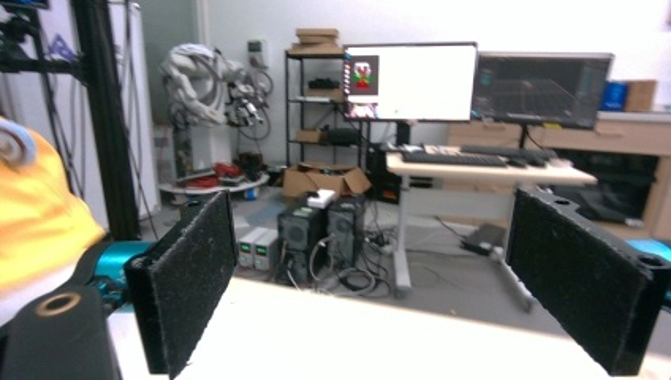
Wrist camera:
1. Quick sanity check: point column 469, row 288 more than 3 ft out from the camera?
yes
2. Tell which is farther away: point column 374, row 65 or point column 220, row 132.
point column 220, row 132
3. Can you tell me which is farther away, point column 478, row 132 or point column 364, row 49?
point column 478, row 132
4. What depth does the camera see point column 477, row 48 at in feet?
5 ft
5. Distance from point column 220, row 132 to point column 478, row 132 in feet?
7 ft
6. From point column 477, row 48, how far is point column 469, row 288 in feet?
4 ft
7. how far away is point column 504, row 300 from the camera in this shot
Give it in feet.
5 ft
